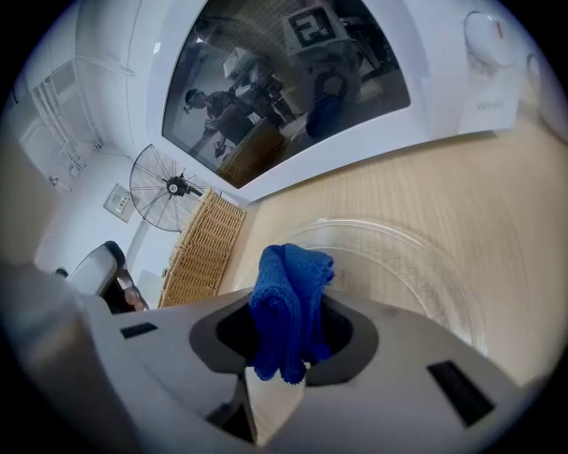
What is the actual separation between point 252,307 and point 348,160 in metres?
0.162

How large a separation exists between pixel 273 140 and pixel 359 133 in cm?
9.1

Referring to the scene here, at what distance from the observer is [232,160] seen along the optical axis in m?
0.180

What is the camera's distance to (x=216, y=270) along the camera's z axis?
0.783ft

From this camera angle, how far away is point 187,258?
202mm

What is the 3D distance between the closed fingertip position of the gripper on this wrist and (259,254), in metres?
0.096

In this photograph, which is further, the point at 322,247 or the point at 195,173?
the point at 195,173

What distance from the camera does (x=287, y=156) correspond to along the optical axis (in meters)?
0.153

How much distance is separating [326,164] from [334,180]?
0.088ft

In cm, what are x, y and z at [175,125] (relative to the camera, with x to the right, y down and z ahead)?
(-15.2, -13.7, 12.9)

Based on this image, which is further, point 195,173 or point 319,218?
point 195,173

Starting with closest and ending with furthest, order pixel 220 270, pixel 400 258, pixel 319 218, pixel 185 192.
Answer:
1. pixel 400 258
2. pixel 319 218
3. pixel 220 270
4. pixel 185 192

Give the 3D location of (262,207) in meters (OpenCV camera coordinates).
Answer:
(-0.046, -0.032, 0.267)

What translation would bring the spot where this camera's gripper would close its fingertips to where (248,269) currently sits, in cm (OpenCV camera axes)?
(-5.1, 1.8, 9.4)

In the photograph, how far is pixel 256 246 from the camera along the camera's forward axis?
21.6 cm

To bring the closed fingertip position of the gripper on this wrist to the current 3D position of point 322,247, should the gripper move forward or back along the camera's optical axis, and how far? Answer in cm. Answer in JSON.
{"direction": "forward", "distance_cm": 2.2}

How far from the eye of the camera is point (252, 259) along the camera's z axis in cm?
20.5

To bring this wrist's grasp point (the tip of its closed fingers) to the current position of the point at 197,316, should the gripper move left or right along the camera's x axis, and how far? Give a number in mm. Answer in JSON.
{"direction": "left", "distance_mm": 40}

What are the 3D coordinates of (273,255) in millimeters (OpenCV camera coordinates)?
(-9, 26, 107)

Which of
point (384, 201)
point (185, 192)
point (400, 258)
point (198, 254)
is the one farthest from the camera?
point (185, 192)

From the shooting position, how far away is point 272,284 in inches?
3.03

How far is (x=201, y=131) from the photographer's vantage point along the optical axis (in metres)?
0.140

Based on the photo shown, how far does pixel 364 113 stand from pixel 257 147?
0.398 ft

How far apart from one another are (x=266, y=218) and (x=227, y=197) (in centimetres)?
12.0

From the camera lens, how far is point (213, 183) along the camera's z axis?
0.802 feet

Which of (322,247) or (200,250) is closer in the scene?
(322,247)

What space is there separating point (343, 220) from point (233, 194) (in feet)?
0.738
